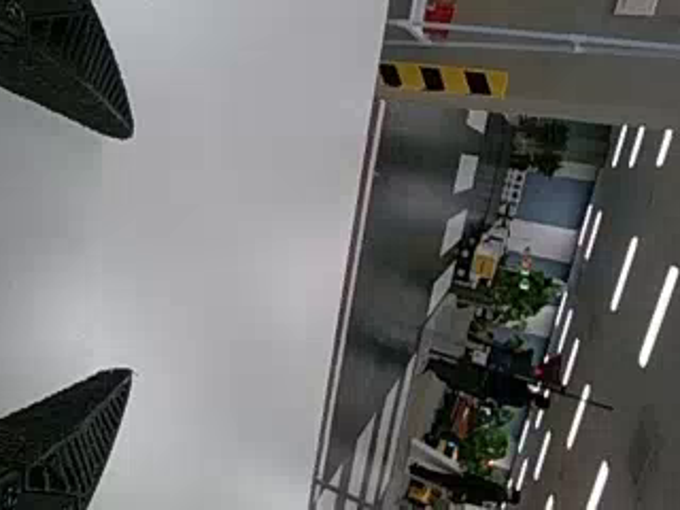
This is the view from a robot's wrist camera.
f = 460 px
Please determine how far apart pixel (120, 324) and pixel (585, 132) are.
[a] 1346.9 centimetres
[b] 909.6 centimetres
a
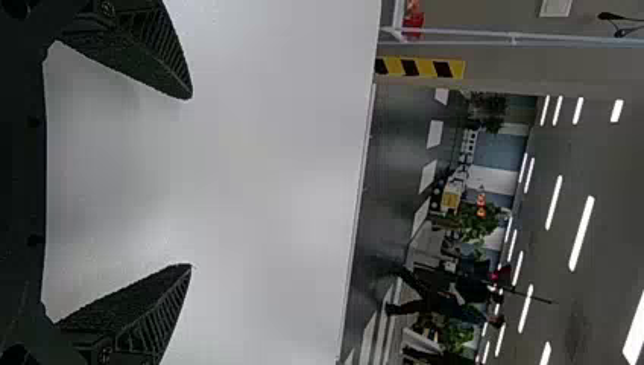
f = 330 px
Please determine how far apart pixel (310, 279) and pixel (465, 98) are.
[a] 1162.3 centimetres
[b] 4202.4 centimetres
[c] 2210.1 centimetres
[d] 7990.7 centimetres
a
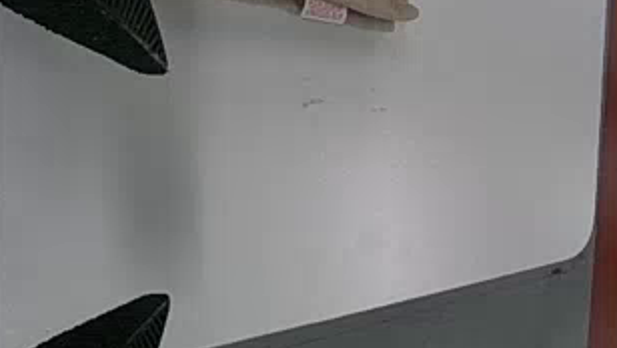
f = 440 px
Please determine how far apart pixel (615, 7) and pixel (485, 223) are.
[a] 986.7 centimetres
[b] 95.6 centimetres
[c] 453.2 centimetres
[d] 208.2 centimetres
d
